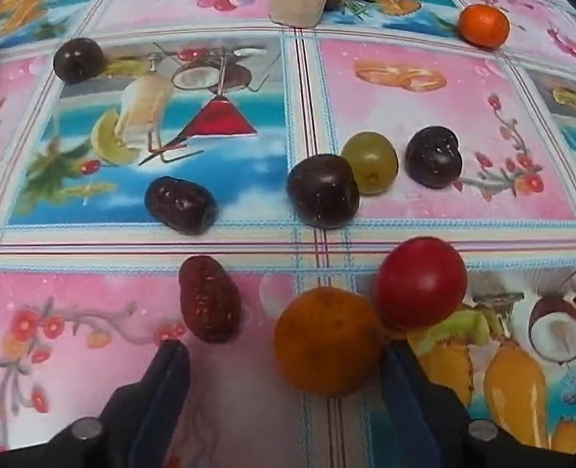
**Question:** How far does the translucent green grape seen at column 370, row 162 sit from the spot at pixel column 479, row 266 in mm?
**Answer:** 60

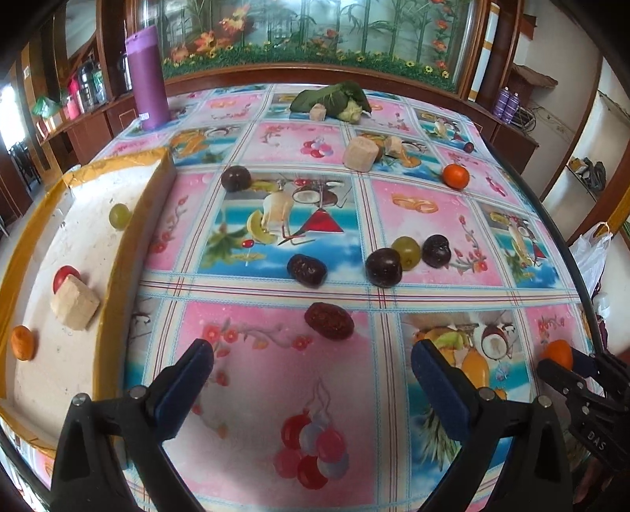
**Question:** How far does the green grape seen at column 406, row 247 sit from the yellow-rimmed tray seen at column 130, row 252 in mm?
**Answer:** 198

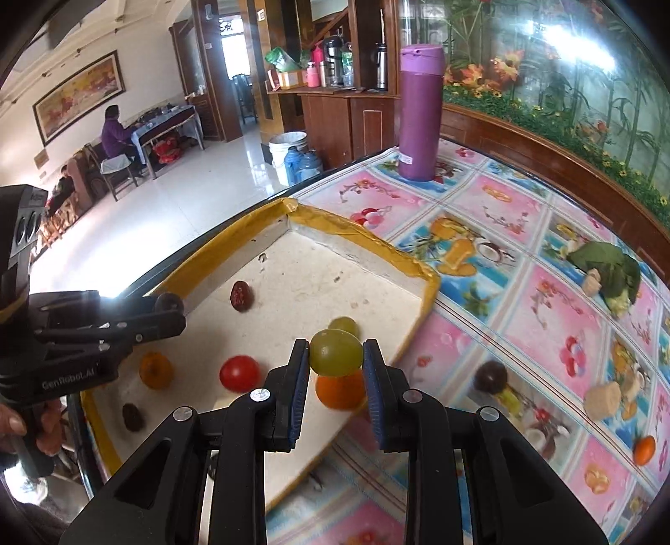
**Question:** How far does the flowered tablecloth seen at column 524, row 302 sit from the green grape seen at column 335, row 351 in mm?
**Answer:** 215

